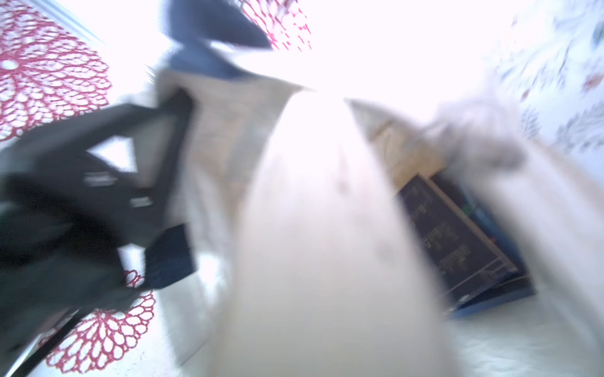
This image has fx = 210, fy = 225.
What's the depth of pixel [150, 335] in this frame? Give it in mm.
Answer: 550 millimetres
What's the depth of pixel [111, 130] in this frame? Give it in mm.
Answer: 97 millimetres
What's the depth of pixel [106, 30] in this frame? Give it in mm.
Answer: 606 millimetres
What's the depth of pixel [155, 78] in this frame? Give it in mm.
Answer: 105 millimetres
